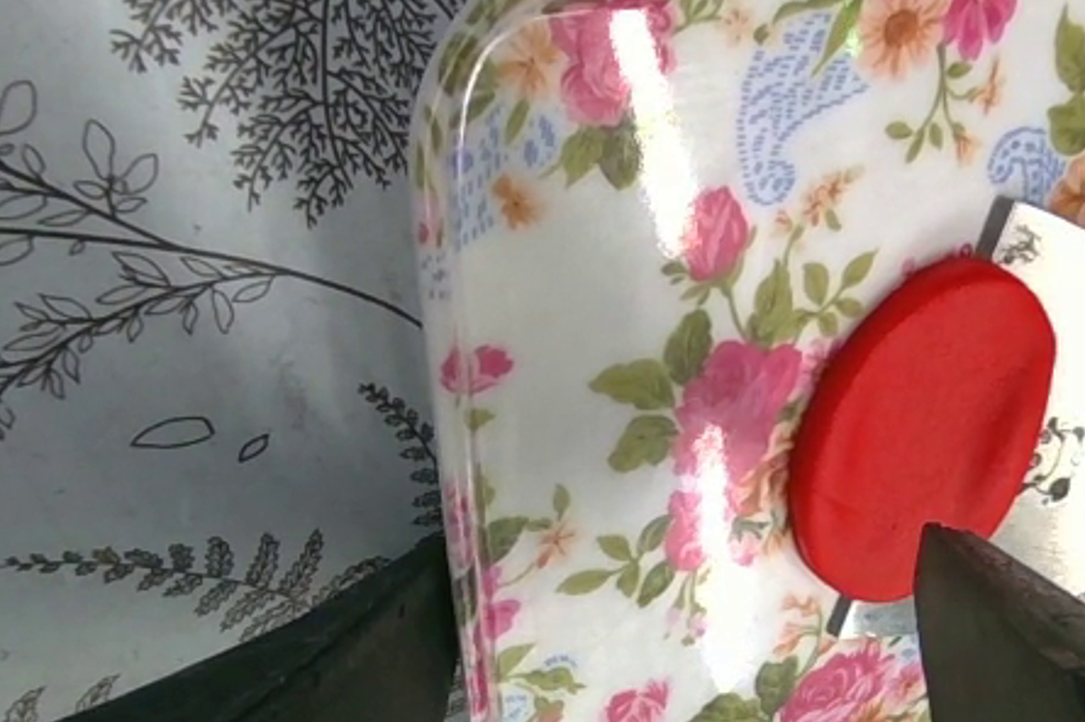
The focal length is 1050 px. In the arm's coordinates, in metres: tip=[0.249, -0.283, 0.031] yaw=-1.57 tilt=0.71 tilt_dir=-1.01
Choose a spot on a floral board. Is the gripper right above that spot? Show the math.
Floral board: at (737, 110)
Spot straight below the gripper: (622, 496)
Gap right in the image ≈ 0.019 m
Gap up in the image ≈ 0.056 m
Image right, in the arm's axes = (cos(yaw), sin(yaw)) = (cos(-1.57), sin(-1.57)) = (0.001, -1.000)
Image up, in the arm's axes = (-sin(yaw), cos(yaw)) = (1.000, 0.001)
Move = gap right * image right + gap up * image up = 0.019 * (0.001, -1.000) + 0.056 * (1.000, 0.001) = (0.056, -0.019) m
Target = tip + move = (0.249, -0.283) + (0.056, -0.019) = (0.305, -0.302) m
Distance to move = sqrt(0.056^2 + (-0.019)^2) = 0.059 m
Lined up (within 0.02 m)? 0.059 >= 0.02, so no
